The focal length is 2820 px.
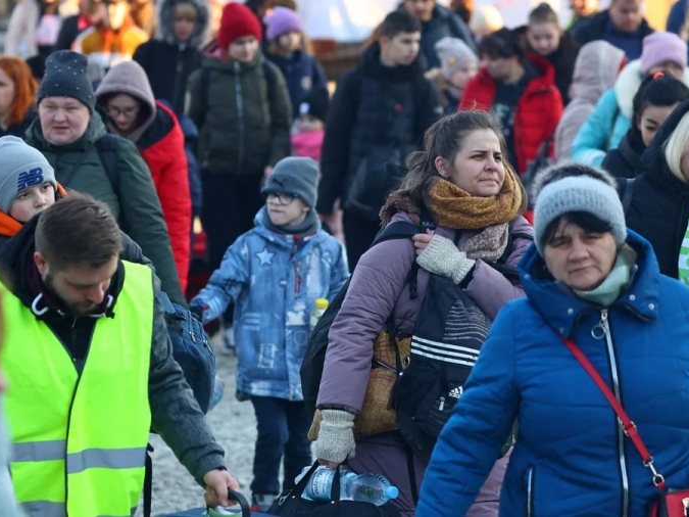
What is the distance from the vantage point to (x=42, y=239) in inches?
289

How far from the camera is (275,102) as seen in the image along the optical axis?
62.3ft

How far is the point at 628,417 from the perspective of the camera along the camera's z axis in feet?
22.9

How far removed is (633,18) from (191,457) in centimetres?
1473

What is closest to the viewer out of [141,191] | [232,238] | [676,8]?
[141,191]

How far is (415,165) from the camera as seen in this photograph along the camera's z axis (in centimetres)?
931

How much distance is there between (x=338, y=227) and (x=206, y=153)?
65.9 inches

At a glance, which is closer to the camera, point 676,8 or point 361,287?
point 361,287

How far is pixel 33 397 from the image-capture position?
7.38 meters

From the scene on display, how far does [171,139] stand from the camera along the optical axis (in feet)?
46.9

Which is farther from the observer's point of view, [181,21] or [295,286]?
[181,21]

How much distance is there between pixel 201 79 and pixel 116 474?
36.9 ft

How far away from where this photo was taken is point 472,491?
7345 millimetres

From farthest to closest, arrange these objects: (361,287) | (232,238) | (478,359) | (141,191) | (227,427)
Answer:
1. (232,238)
2. (227,427)
3. (141,191)
4. (361,287)
5. (478,359)

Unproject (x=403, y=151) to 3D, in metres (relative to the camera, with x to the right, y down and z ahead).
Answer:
(0.36, -0.65, 17.27)

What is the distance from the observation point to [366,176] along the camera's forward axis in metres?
16.9

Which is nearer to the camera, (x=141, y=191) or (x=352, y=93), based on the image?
(x=141, y=191)

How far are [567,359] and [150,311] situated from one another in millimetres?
1297

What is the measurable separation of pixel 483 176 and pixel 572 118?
8.95 meters

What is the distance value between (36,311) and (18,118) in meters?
7.68

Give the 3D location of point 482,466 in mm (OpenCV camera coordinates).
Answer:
(357, 537, 7313)

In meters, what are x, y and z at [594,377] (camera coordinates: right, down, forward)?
(0.62, 0.29, 6.99)

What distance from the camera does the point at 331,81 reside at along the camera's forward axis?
42813mm
